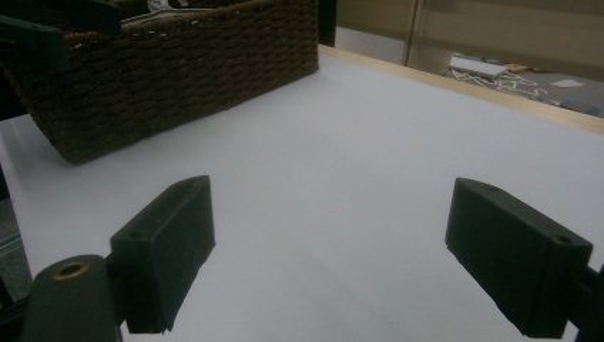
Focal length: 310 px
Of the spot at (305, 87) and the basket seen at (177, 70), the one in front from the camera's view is the basket seen at (177, 70).
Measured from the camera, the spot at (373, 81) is forty-eight centimetres away.
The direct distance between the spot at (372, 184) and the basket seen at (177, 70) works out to twenty-six centimetres.
